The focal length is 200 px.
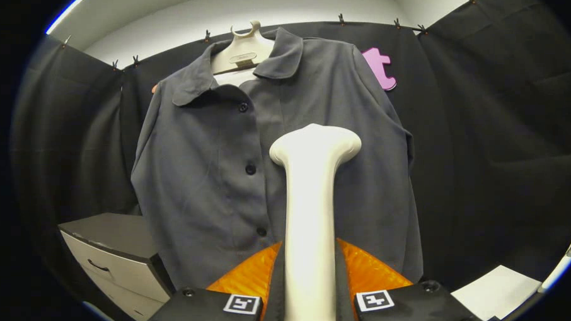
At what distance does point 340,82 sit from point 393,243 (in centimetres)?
28.0

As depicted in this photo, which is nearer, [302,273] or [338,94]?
[302,273]

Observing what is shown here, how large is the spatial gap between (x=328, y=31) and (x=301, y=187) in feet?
3.611

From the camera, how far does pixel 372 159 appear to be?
24.9 cm

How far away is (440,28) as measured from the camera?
2.025 ft

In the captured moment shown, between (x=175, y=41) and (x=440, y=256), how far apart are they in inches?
92.03

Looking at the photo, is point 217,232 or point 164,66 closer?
point 217,232

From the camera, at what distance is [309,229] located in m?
0.117

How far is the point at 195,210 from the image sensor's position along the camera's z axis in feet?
0.895

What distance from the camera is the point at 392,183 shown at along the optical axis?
0.235 m

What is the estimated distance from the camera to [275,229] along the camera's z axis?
25.8 centimetres

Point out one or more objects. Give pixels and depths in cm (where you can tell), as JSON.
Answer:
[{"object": "garment steamer", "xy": [310, 226], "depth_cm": 11.9}, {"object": "hanger", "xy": [242, 52]}, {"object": "grey shirt", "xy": [227, 162], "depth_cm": 27.2}]

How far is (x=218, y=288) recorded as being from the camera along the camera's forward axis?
79 mm

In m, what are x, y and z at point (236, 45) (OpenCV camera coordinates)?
(-0.102, -0.250, 0.322)

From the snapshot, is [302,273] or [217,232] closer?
[302,273]

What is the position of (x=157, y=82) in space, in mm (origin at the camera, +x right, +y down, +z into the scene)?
(-771, -502, 931)

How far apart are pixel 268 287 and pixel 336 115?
249mm

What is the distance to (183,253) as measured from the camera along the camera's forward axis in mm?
266
